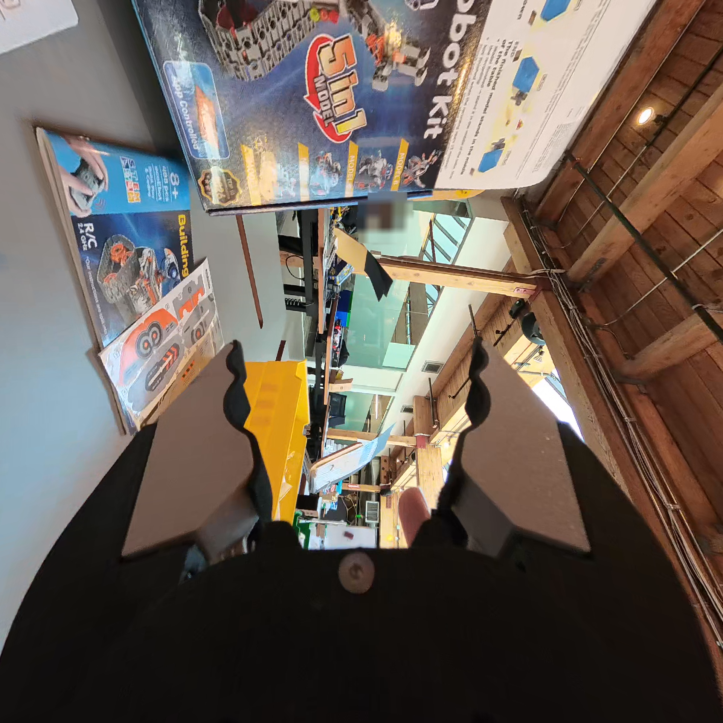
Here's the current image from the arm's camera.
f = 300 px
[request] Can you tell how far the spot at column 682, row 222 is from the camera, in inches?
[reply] roughly 96.3 in
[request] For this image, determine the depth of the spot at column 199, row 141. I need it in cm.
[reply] roughly 21.3 cm
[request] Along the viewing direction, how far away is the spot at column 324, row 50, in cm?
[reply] roughly 19.5 cm
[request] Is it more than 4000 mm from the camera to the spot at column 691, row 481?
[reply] no
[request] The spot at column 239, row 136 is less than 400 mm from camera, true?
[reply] yes
